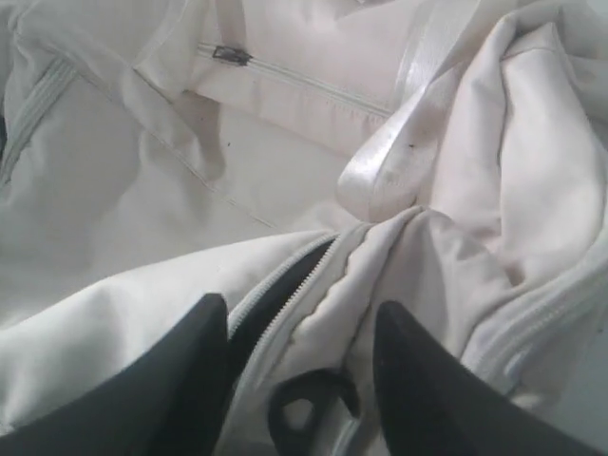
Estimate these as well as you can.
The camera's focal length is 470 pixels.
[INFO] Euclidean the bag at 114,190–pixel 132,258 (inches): 2.4
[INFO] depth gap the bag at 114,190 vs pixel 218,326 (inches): 10.8
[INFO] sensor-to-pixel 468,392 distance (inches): 3.1
